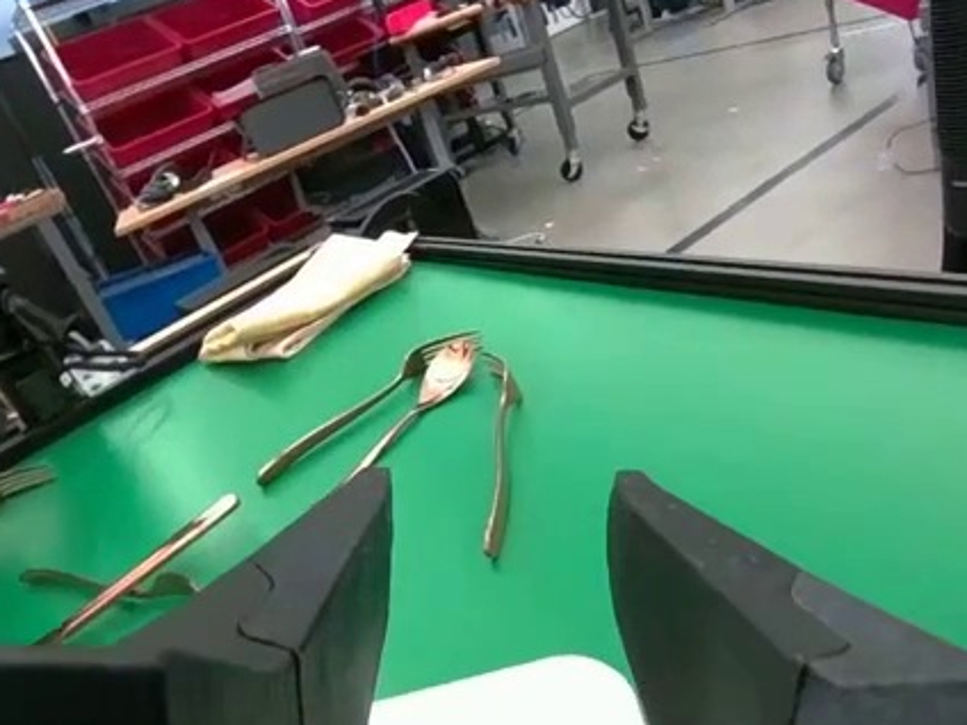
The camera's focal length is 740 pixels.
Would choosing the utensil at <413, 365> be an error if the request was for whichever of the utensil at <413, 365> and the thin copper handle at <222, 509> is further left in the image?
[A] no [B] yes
[B] yes
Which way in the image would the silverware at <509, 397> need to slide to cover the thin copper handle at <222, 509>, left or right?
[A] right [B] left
[B] left
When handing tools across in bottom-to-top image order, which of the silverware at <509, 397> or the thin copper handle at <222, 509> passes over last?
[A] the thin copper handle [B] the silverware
[B] the silverware
